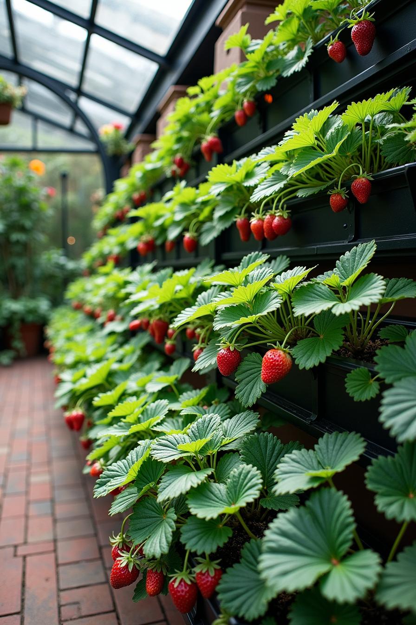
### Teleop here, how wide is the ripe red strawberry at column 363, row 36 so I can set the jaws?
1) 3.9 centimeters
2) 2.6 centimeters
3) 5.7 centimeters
2) 2.6 centimeters

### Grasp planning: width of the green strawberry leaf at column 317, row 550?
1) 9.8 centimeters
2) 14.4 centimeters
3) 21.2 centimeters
1) 9.8 centimeters

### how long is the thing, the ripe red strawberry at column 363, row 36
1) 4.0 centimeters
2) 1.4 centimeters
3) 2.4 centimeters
1) 4.0 centimeters

